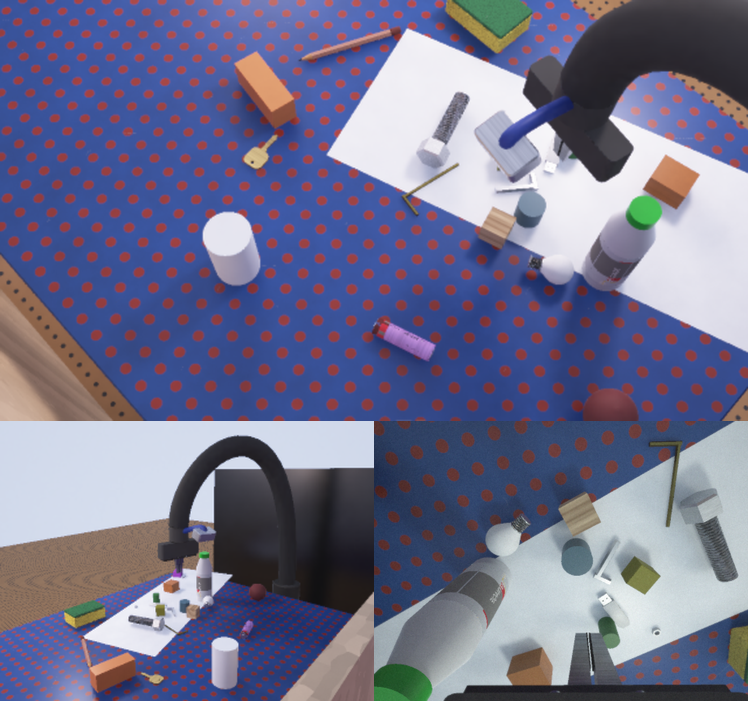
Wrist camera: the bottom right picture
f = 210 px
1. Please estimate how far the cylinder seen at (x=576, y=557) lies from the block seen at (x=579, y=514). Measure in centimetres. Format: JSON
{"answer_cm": 4.1}
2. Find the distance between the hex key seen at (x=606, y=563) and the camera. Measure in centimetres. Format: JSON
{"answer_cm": 22.9}
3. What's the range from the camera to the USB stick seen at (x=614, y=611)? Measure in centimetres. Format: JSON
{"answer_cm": 25.0}
